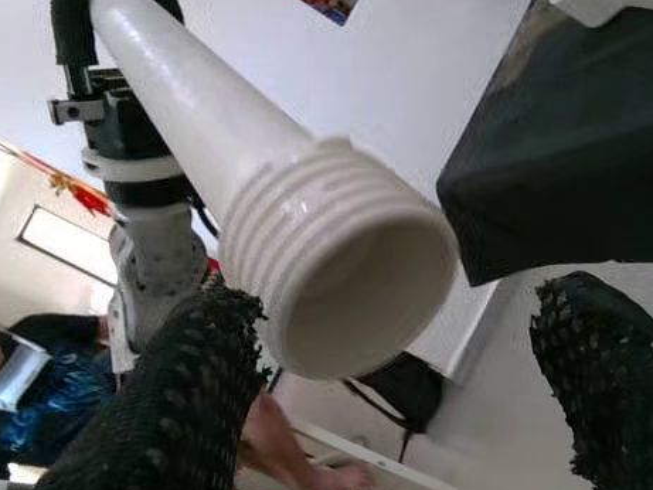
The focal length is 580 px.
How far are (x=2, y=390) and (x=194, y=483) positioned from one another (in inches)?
49.69

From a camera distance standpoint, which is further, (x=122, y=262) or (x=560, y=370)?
(x=122, y=262)

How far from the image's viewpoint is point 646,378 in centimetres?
6.8

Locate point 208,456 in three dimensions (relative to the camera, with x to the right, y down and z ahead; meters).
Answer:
(-0.015, 0.027, 0.073)

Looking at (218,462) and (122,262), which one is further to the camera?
(122,262)

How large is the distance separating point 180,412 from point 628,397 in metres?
0.06

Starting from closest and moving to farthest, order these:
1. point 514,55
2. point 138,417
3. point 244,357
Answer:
point 138,417 < point 244,357 < point 514,55

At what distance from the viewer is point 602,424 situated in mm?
77

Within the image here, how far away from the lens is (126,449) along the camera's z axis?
0.206 ft

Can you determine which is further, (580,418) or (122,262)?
(122,262)

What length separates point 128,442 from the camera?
0.208ft

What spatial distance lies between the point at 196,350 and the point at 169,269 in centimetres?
29.8

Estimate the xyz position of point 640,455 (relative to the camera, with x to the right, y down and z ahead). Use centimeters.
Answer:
(3.9, 2.6, 6.8)

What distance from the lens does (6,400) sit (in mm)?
1132

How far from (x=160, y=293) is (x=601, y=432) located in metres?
0.33

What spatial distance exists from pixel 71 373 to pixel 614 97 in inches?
44.80

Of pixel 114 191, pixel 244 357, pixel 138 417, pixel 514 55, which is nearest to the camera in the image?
pixel 138 417

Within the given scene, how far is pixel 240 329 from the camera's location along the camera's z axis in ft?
0.30

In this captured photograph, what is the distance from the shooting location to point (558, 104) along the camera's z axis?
14.83 inches

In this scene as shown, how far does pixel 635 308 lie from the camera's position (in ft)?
0.26

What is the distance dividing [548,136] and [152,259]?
0.861ft

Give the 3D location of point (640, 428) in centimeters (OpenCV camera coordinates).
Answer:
(3.9, 2.3, 6.8)

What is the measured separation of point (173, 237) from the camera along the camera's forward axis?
1.153 feet
